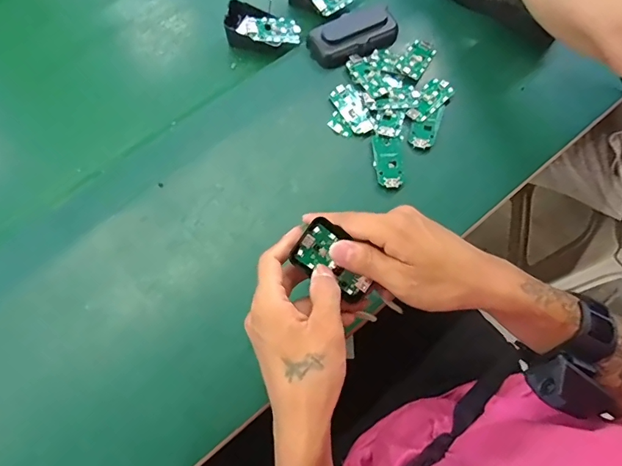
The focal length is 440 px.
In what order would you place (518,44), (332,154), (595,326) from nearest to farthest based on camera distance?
(595,326) < (332,154) < (518,44)

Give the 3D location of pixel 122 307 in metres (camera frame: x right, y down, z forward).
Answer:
(-0.184, 0.072, 0.428)

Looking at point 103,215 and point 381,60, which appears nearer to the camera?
point 103,215

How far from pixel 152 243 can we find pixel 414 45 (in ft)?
1.26

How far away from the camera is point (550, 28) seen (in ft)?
1.50

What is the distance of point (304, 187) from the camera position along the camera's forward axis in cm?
48.3

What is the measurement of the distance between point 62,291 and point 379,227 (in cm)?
32.4

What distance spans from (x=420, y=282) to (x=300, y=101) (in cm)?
28.4

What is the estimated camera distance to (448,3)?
57.2 cm

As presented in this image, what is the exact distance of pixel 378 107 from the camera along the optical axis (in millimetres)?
502

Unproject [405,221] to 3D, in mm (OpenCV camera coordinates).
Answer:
(69, -8, 319)

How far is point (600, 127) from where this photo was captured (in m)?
0.69

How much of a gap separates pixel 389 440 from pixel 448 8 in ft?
1.79

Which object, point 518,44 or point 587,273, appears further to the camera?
point 587,273

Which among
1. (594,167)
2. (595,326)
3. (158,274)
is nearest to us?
(595,326)

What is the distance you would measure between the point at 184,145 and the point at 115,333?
208 mm

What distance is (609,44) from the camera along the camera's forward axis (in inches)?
16.31

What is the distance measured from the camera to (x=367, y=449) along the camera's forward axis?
1.755ft

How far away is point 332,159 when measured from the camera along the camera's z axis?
0.49 meters

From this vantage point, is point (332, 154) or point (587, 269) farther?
point (587, 269)

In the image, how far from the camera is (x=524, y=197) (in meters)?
1.11

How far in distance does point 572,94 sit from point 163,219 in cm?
52.8

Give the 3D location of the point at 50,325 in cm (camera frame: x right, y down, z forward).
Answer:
(-25.2, 9.0, 42.4)
